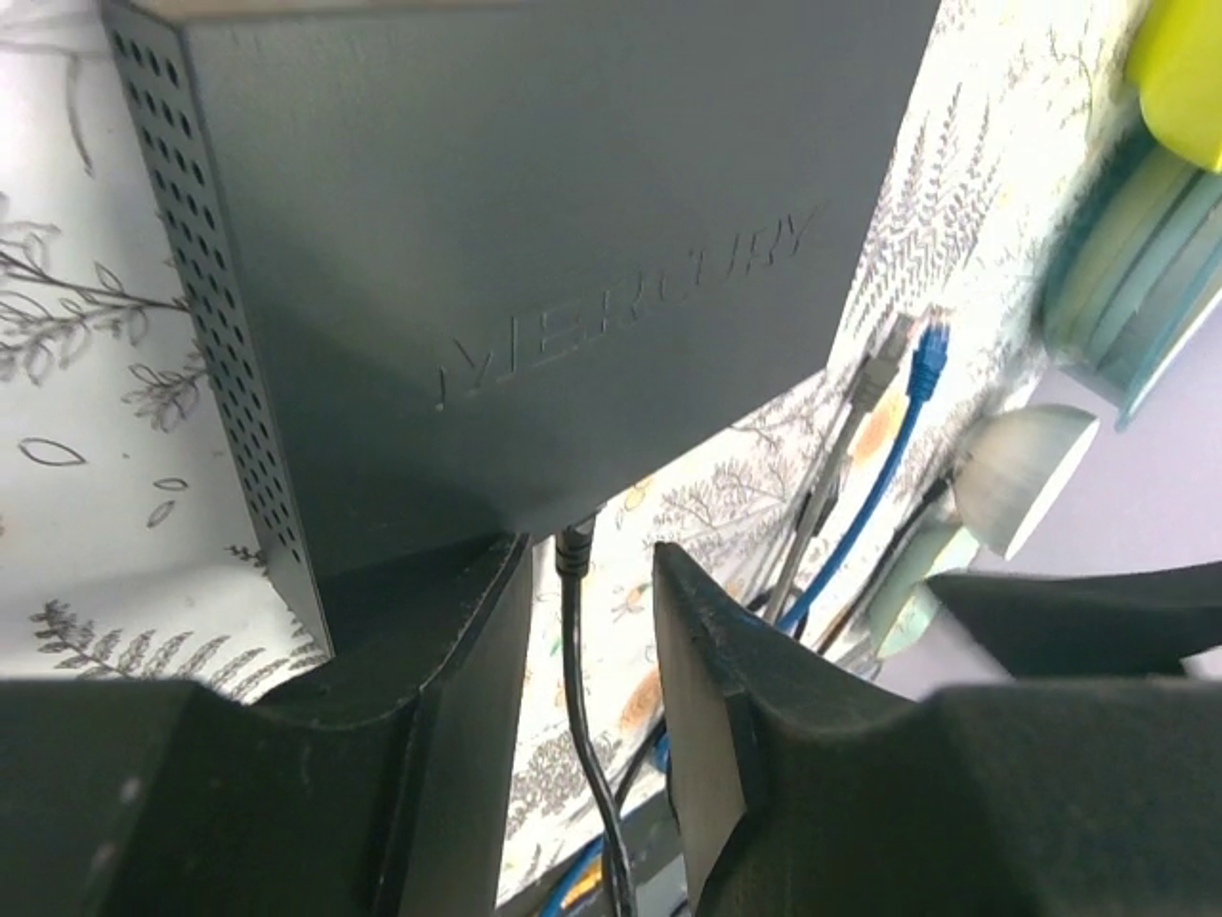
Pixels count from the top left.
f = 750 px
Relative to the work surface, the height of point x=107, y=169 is 0.000 m.
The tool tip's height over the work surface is 0.037 m.
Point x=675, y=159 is 0.024 m above the work surface.
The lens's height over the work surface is 0.108 m.
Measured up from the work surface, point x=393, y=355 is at 0.025 m.
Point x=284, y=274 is 0.025 m above the work surface.
